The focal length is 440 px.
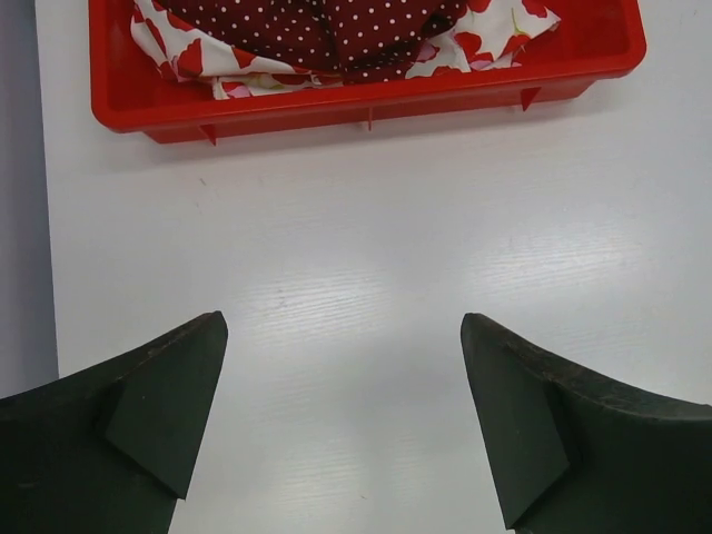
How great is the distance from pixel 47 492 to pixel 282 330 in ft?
1.06

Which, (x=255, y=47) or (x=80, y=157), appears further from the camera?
(x=80, y=157)

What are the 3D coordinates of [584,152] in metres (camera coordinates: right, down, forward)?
(0.210, -0.112, 0.402)

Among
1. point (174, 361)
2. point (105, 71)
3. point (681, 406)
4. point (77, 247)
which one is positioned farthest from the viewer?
point (77, 247)

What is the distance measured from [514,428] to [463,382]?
291 millimetres

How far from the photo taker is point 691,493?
51 mm

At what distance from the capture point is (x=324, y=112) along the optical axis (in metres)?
0.37

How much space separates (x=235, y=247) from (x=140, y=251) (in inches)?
3.50

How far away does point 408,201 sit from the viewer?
0.40 metres

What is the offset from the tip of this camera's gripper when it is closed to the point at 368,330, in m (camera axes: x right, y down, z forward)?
(0.014, 0.035, 0.237)

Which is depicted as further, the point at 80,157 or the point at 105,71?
the point at 80,157

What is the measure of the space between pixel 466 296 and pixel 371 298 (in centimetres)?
8.5

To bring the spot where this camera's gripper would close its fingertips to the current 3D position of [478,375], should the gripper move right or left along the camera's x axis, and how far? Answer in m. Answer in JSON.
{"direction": "right", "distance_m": 0.041}

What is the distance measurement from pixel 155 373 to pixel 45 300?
1.370ft

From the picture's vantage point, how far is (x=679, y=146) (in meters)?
0.40

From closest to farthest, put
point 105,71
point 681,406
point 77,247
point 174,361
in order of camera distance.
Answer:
1. point 681,406
2. point 174,361
3. point 105,71
4. point 77,247

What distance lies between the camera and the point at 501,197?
1.309 feet

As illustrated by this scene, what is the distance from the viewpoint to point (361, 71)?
0.35 m

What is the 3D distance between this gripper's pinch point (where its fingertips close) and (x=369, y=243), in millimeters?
252

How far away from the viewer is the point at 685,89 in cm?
40.7

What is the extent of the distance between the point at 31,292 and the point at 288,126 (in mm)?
293

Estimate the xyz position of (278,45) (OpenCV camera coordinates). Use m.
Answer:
(-0.065, -0.184, 0.348)

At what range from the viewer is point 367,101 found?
342 millimetres

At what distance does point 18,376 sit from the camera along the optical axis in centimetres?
38.5

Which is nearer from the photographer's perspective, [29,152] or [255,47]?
[255,47]

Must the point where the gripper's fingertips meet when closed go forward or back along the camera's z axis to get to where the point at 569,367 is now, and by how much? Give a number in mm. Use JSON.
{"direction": "back", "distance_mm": 57}

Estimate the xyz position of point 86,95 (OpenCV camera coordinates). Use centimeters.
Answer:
(-26.9, -17.6, 42.4)
